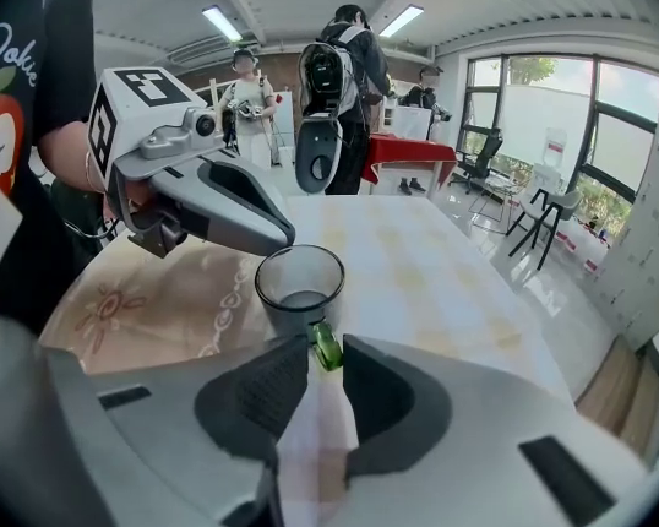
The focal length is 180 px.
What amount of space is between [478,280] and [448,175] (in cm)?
140.9

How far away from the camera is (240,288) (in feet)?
0.54

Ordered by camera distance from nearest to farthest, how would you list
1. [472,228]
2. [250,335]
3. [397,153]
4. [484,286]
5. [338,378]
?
[338,378] < [250,335] < [484,286] < [397,153] < [472,228]

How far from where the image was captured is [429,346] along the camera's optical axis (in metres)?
0.12

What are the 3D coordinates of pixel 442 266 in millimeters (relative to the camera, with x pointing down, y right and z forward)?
(5, 123, 184)

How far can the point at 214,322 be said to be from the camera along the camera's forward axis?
5.35 inches

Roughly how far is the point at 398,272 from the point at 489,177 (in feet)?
11.91

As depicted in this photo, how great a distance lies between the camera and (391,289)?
16.4 centimetres

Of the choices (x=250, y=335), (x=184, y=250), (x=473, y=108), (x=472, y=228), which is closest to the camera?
(x=250, y=335)

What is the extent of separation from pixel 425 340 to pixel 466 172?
383.5cm

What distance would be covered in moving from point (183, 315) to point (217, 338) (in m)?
0.05

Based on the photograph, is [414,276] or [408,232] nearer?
[414,276]

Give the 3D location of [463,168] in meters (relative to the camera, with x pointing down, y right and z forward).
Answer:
(-1.553, 2.285, 2.489)

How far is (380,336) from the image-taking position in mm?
131

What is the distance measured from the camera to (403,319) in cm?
14.1

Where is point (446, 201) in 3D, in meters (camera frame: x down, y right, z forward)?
(-0.843, 1.657, 2.272)

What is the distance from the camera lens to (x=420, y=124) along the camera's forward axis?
1.07m

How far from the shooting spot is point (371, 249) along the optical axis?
0.680 ft

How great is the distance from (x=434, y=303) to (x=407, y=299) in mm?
25

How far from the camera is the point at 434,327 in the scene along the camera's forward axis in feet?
0.44

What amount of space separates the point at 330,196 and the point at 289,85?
15.321ft

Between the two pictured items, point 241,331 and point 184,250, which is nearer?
point 241,331
